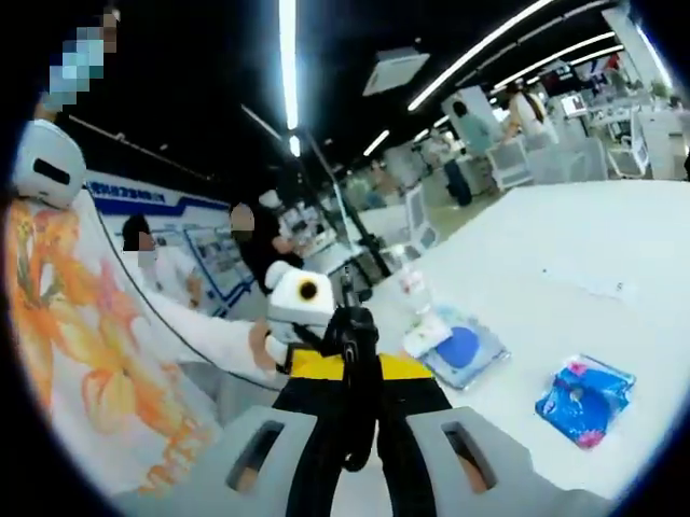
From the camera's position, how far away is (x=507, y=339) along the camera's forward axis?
31.3 cm

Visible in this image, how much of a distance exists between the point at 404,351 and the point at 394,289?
12.28 inches

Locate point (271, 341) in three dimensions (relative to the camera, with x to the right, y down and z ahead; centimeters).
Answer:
(-8.3, 8.7, 19.7)

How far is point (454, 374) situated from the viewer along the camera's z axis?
0.32 meters

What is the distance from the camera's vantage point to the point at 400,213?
7.680 ft

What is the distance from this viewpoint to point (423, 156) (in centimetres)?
437.7

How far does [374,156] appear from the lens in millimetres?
5066

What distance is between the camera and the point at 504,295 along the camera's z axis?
0.41m

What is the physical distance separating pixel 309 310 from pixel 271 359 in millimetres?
95

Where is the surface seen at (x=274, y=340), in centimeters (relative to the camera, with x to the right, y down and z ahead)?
(-8.0, 8.6, 19.8)

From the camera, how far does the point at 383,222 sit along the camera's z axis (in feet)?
8.34

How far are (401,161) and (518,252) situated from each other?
14.923 ft

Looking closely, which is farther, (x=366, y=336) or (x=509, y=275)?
(x=509, y=275)

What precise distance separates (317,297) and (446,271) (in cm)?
51.3

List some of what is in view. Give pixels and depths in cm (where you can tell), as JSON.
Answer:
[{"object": "small bottle", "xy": [413, 291], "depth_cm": 50.8}, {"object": "blue packet", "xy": [587, 396]}]

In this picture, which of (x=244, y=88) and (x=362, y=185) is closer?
(x=244, y=88)

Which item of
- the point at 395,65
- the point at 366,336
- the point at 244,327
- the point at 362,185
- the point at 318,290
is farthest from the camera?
the point at 362,185

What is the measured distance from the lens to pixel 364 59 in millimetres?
2315
